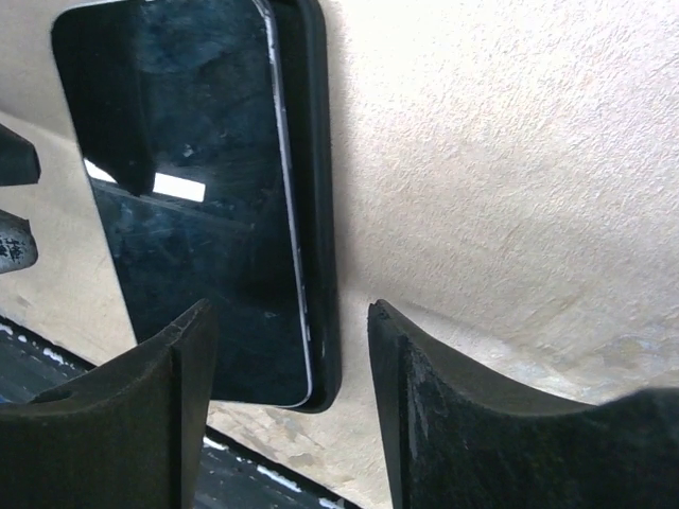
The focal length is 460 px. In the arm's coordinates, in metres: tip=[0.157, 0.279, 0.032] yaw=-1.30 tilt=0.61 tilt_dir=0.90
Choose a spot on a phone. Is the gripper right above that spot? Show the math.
Phone: pixel (168, 63)
Spot straight below the gripper: (305, 294)
Error right in the picture ≈ -0.044 m
Error up in the picture ≈ 0.073 m
Picture right, in the arm's axes = (cos(yaw), sin(yaw)) = (cos(-1.30), sin(-1.30)) = (0.267, -0.964)
Picture up, in the arm's axes = (-sin(yaw), cos(yaw)) = (0.964, 0.267)
Move = error right · picture right + error up · picture up = -0.044 · (0.267, -0.964) + 0.073 · (0.964, 0.267) = (0.059, 0.062) m
Goal = tip + move = (0.157, 0.279) + (0.059, 0.062) = (0.216, 0.341) m
Length of the move = √(0.059² + 0.062²) = 0.086 m
Lined up (within 0.02 m)? 0.086 ≥ 0.02, so no
